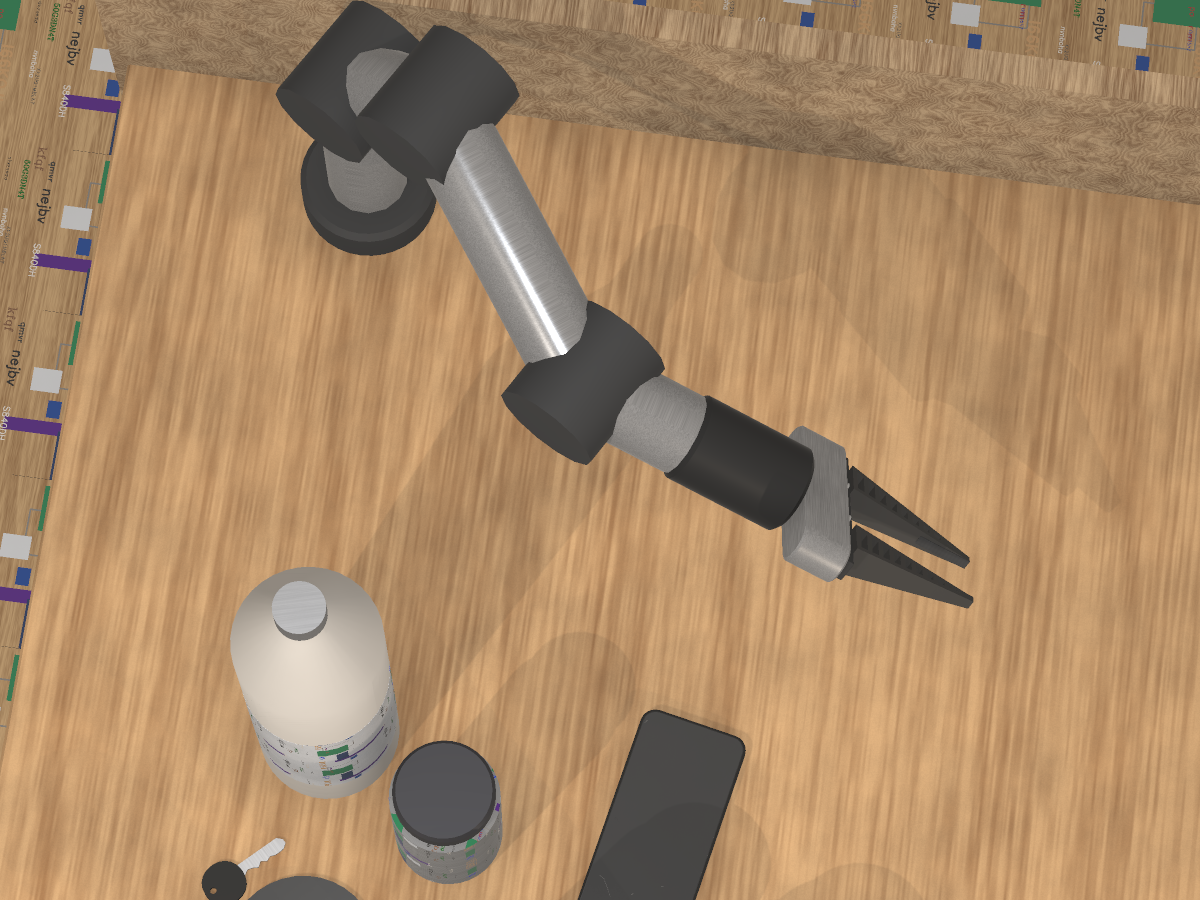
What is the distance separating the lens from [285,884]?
2.408 metres

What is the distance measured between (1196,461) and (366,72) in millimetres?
601

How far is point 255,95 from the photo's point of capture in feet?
8.403

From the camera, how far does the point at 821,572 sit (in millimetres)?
2296

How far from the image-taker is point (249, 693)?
2213 millimetres

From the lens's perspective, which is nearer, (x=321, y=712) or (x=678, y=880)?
(x=321, y=712)

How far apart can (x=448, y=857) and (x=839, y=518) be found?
1.012 ft

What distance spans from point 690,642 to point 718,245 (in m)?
0.267

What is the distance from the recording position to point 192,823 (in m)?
2.422

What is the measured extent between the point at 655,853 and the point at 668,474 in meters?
0.255

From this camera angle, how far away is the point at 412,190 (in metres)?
2.506

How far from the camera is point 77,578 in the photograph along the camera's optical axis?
97.09 inches

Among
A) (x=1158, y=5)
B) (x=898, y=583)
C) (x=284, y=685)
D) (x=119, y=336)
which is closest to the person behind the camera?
(x=284, y=685)

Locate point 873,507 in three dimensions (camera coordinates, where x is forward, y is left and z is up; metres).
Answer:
(2.368, -0.166, -0.035)

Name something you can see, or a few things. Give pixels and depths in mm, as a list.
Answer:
- key [234,874]: 2410 mm

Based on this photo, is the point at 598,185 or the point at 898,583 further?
the point at 598,185

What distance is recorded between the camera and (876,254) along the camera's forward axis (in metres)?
2.535

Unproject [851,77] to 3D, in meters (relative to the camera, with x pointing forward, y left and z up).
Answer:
(2.421, -0.156, 0.232)
